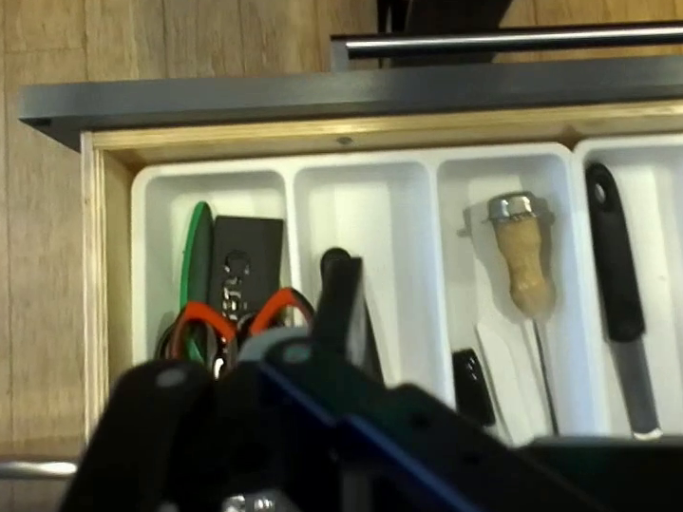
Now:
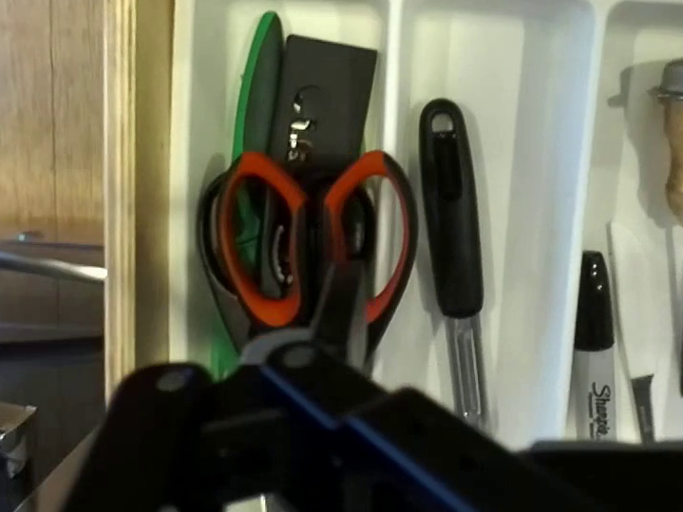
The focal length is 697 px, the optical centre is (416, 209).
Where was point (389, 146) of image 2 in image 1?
[298, 286]
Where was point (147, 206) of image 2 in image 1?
[116, 348]
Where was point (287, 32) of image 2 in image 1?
[215, 214]
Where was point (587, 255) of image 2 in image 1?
[461, 353]
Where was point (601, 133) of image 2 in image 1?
[454, 257]
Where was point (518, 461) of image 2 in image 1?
on the gripper
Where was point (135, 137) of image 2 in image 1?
[105, 296]
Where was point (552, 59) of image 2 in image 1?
[409, 208]
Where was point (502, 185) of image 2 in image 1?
[390, 306]
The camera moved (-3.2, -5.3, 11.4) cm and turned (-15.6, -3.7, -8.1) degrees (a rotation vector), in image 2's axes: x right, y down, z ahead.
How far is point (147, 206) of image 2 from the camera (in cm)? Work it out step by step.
Same point in image 1: (116, 348)
Lens distortion: small
Corrected for the turn = (116, 348) rotated by (15.6, 3.7, 8.1) degrees = (168, 117)
Disparity in y = 117 - 206 = -89 px
Pixels from centre = 117 - 209 = -92 px
Depth = (focal length * move down - pixels from centre * move ahead) / disparity = (697 * (-5.3) - (-92) * 11.4) / (-89) = (-3694.1 - (-1048.8)) / (-89) = -2645.3 / (-89) = 29.7 cm
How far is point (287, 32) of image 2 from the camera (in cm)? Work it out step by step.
Same point in image 1: (215, 214)
Lens distortion: small
Corrected for the turn = (215, 214) rotated by (15.6, 3.7, 8.1) degrees = (271, -5)
Disparity in y = -5 - 32 = -37 px
Pixels from centre = -5 - 209 = -214 px
Depth = (focal length * move down - pixels from centre * move ahead) / disparity = (697 * (-5.3) - (-214) * 11.4) / (-37) = (-3694.1 - (-2439.6)) / (-37) = -1254.5 / (-37) = 33.9 cm
